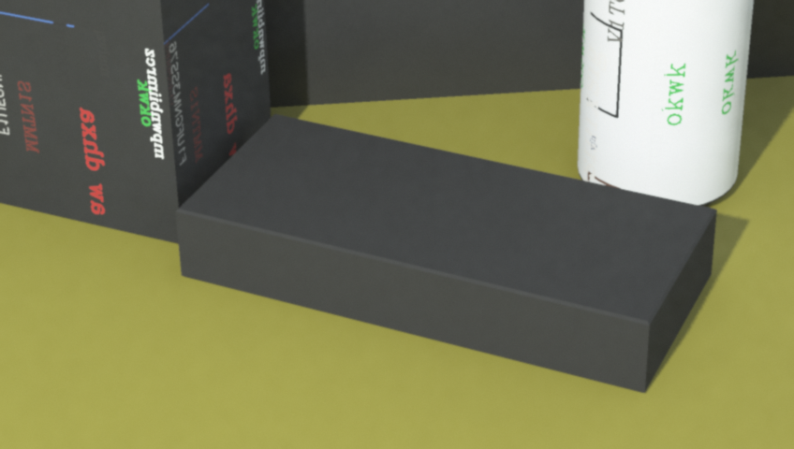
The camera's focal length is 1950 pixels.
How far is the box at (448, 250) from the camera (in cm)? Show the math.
Actual span ~ 15.7 cm
Edges: (192, 195), (693, 304)
Span in pixels = sqrt((693 - 192)**2 + (304 - 195)**2) = 513 px
Distance = focal length * actual span / span in pixels = 1950 * 15.7 / 513 = 59.7 cm
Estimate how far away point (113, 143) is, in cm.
61.6
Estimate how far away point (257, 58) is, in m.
0.651
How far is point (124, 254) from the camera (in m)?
0.624
